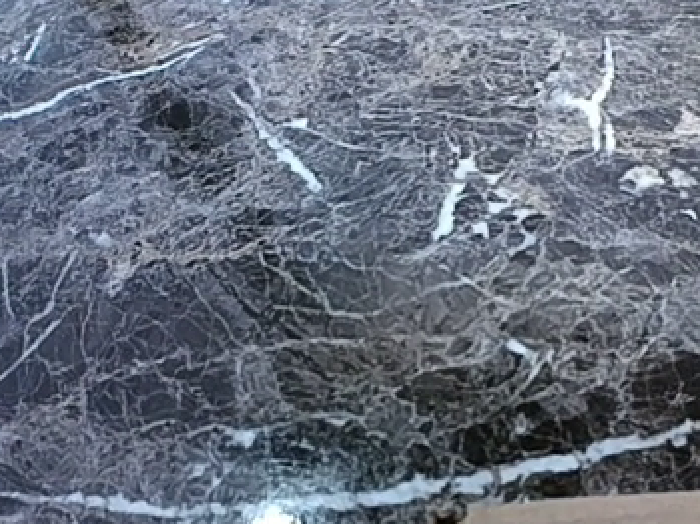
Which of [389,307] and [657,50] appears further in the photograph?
[657,50]

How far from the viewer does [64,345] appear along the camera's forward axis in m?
0.26

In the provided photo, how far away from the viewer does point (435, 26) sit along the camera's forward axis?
0.31 metres

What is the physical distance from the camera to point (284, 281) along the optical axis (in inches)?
9.84

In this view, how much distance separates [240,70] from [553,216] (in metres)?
0.17

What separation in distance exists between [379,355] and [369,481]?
1.67 inches

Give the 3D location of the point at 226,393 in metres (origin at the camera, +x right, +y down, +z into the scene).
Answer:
(-0.043, 0.045, 0.231)

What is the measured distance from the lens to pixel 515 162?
0.831ft

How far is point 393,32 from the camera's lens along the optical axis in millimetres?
313

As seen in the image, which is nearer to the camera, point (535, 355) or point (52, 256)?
point (535, 355)

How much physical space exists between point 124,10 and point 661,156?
32.4 cm

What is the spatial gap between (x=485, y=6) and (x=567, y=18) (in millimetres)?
40

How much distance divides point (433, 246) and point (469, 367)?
4.9 centimetres

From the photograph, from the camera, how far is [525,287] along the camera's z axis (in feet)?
0.73

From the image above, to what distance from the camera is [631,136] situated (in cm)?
24.6

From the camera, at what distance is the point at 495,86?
0.28m

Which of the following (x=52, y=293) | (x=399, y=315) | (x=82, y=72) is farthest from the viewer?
(x=82, y=72)

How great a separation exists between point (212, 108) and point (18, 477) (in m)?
0.18

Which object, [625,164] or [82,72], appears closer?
[625,164]

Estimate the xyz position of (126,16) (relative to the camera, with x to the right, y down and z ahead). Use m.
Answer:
(-0.138, -0.152, 0.391)

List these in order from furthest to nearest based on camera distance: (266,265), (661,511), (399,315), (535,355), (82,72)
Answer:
(82,72) > (266,265) > (399,315) > (535,355) > (661,511)

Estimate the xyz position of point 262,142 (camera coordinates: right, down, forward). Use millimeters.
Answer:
(-38, -52, 293)

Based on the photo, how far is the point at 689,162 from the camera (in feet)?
0.77
